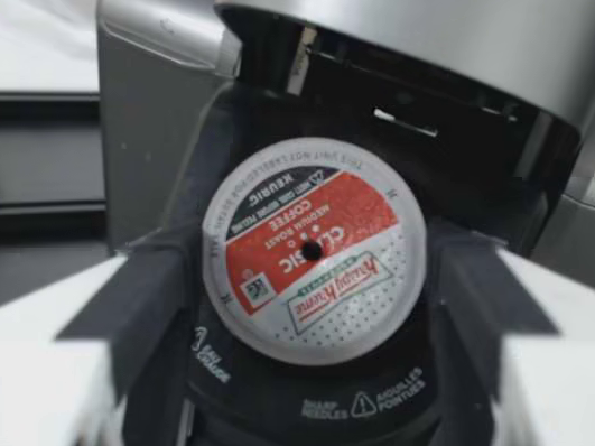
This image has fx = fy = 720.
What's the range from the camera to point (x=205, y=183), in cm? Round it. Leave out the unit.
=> 18
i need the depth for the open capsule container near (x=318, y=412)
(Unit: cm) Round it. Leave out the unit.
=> 17
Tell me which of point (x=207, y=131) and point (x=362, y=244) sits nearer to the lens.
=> point (x=362, y=244)
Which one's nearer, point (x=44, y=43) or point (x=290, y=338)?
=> point (x=290, y=338)
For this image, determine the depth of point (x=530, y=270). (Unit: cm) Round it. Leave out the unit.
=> 9
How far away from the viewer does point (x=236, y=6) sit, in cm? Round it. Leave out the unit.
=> 17
